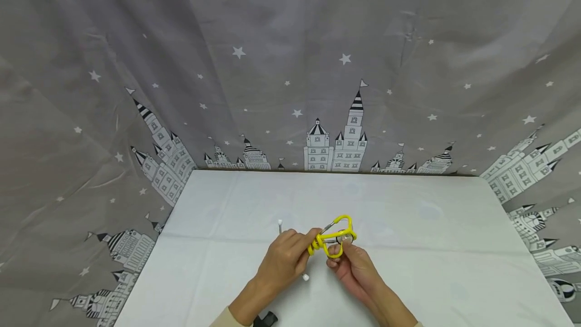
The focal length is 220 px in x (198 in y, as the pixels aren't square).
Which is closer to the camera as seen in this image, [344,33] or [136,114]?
[344,33]

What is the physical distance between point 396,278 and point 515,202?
45.4 cm

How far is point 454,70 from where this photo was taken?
17.28 inches

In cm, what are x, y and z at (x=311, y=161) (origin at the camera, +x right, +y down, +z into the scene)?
(3.7, -0.8, 73.0)

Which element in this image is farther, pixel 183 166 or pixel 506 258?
pixel 183 166

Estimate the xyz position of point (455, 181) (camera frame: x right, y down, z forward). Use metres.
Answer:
(0.522, 0.066, 0.736)

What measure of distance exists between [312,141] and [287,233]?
0.31 meters

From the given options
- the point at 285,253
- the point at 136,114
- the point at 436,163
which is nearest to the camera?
the point at 285,253

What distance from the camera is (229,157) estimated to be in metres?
0.73

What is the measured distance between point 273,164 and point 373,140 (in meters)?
0.34

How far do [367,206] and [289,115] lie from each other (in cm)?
38.2

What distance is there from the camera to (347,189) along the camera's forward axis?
28.23 inches

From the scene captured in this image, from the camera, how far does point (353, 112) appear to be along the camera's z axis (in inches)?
22.56

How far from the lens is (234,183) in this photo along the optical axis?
0.75 meters

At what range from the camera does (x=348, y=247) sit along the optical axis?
0.44m

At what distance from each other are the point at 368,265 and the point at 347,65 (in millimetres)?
466

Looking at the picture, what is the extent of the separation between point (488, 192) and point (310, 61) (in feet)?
2.33

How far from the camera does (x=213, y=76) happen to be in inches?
18.63

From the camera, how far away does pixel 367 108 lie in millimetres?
560

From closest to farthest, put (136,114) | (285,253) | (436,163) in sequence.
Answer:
(285,253) < (136,114) < (436,163)

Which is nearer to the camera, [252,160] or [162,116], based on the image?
[162,116]

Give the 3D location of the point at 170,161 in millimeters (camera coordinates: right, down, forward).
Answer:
(-397, -7, 673)

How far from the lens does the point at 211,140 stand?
686 mm
